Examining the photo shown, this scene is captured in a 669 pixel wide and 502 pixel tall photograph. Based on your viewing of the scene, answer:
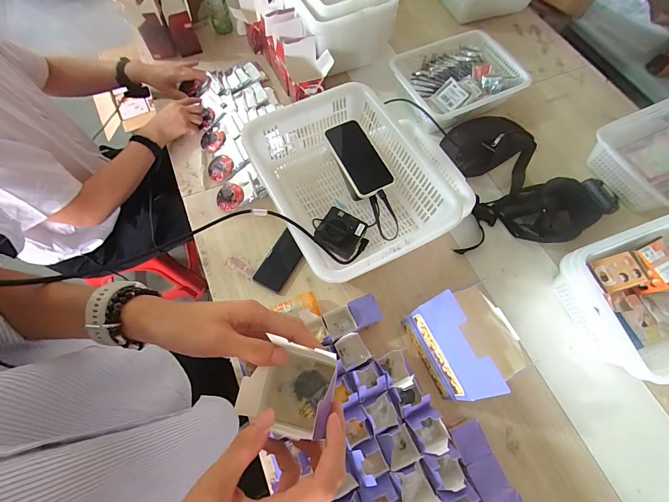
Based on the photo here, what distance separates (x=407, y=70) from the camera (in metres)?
0.986

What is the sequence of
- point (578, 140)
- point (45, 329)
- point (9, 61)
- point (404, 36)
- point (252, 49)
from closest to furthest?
point (45, 329)
point (9, 61)
point (578, 140)
point (252, 49)
point (404, 36)

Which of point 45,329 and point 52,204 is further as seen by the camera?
point 52,204

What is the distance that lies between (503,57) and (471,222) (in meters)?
0.548

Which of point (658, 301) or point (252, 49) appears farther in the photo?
point (252, 49)

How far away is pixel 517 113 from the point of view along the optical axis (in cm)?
99.4

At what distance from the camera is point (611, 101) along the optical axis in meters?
1.029

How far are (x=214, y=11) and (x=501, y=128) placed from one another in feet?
3.232

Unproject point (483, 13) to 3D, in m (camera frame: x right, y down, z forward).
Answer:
(0.543, -0.866, 1.158)

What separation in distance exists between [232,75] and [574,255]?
1.063 m

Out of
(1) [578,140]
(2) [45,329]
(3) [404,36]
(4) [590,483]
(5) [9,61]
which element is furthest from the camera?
(3) [404,36]

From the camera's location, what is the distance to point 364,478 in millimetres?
538

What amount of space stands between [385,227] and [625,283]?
491 millimetres

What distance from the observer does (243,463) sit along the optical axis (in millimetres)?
214

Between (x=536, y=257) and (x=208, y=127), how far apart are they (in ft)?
3.159

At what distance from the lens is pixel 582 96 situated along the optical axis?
105.3cm

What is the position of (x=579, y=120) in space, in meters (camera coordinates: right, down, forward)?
(0.780, -0.415, 1.011)

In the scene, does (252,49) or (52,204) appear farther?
(252,49)

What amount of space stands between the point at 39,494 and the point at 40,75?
1.044 meters

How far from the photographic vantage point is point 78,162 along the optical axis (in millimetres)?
767

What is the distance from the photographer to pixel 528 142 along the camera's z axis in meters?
0.922

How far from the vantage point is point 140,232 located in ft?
3.059

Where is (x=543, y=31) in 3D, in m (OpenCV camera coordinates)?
(0.799, -0.840, 1.215)
